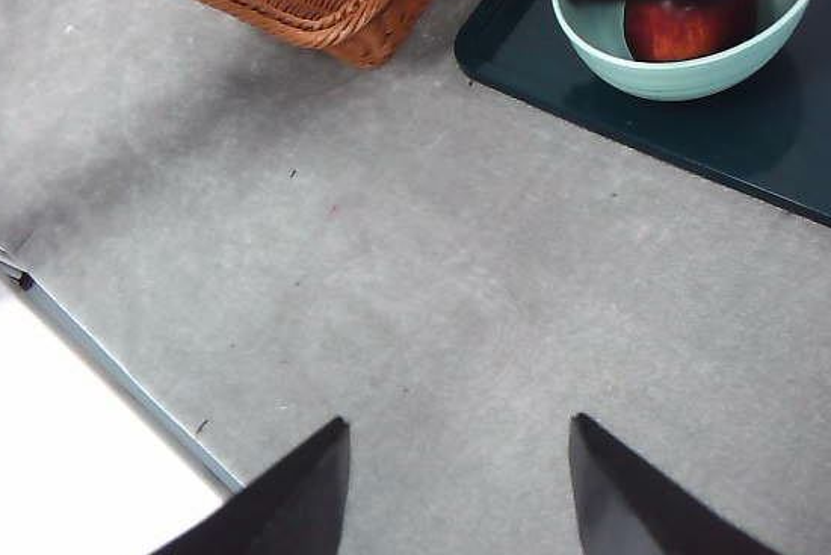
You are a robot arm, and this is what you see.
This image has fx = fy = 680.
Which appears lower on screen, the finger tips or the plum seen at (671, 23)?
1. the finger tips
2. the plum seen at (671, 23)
1.
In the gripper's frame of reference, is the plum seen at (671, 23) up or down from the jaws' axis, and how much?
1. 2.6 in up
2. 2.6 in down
1.
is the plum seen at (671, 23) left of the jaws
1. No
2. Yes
1.
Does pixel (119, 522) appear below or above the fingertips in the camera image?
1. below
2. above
1.
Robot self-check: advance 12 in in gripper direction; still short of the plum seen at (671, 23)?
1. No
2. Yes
1.
